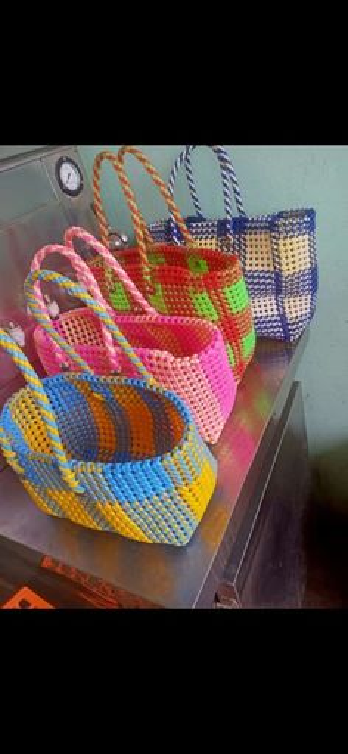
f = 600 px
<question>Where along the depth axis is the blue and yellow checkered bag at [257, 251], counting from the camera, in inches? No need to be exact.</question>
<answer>roughly 47in</answer>
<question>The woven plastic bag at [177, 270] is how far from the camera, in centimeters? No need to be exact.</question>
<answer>roughly 113cm</answer>
